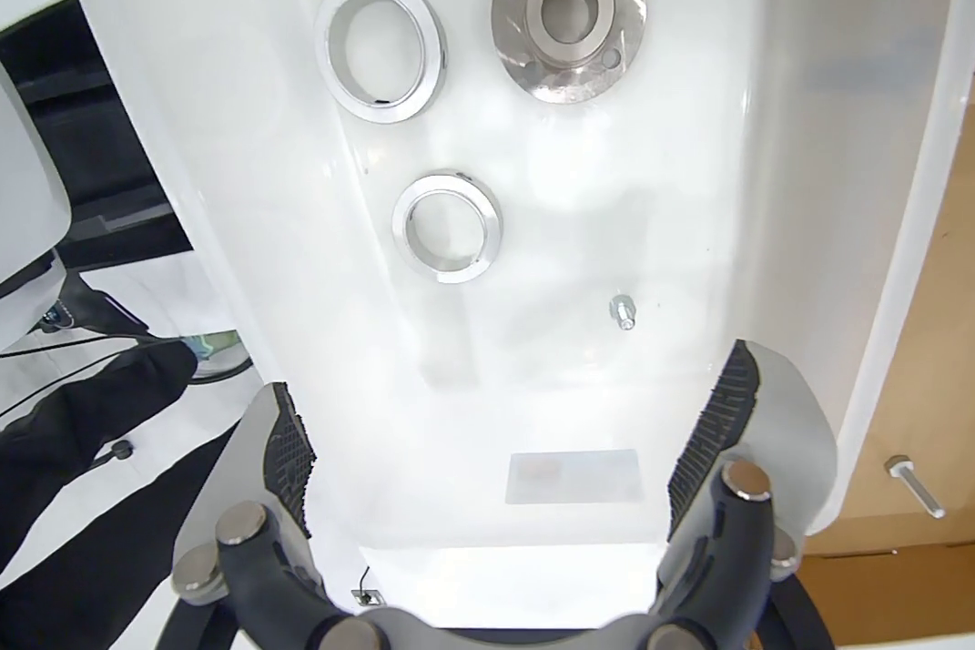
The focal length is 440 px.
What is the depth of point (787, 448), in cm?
8.6
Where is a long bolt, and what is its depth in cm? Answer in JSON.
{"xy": [913, 488], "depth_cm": 24.7}
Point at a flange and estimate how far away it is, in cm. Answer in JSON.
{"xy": [567, 12], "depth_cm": 14.5}
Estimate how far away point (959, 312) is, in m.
0.207
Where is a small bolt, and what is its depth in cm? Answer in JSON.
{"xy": [624, 315], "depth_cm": 21.1}
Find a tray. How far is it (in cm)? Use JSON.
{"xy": [904, 257], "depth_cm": 10.6}
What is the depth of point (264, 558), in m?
0.073
